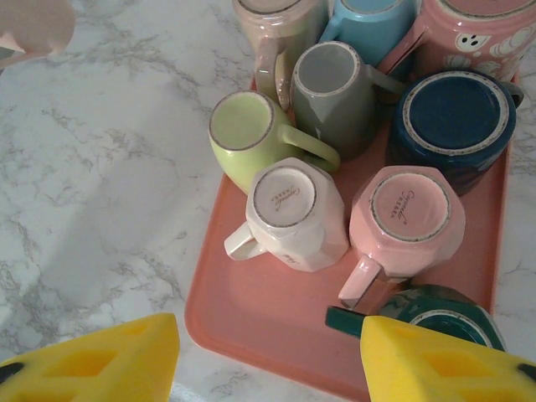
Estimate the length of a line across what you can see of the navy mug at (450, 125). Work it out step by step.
Real span ≈ 8.0 cm
Edge pixels: (398, 102), (503, 149)
Span in pixels = √((503 - 398)² + (149 - 102)²) = 115 px
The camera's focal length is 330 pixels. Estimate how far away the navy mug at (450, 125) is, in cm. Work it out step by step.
Distance from the camera = focal length · real span / span in pixels = 330 · 8.0 / 115 = 23.0 cm
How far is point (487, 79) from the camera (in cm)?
24.0
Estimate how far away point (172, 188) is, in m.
0.398
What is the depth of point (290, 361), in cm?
30.4
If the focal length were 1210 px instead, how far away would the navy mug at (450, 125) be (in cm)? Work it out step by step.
Distance from the camera = focal length · real span / span in pixels = 1210 · 8.0 / 115 = 84.2 cm
